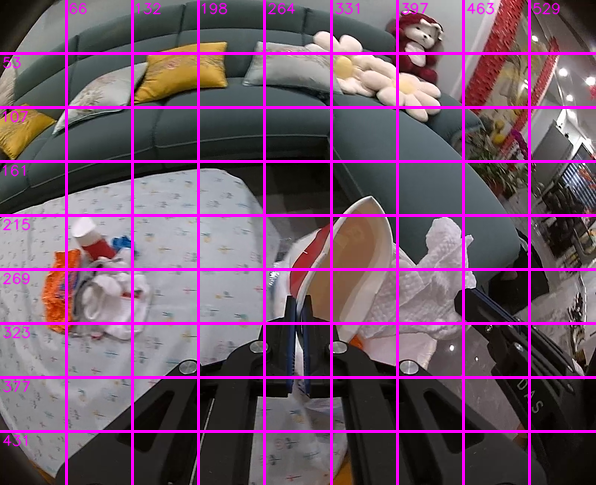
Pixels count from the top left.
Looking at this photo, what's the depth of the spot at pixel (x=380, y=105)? 38.6 inches
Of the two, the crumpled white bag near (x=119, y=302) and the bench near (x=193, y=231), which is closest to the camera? the crumpled white bag
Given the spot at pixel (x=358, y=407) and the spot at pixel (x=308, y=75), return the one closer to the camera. the spot at pixel (x=358, y=407)
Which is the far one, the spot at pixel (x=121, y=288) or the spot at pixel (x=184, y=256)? the spot at pixel (x=184, y=256)
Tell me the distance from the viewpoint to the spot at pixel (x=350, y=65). 40.7 inches
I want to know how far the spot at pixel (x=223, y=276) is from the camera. 11.6 inches
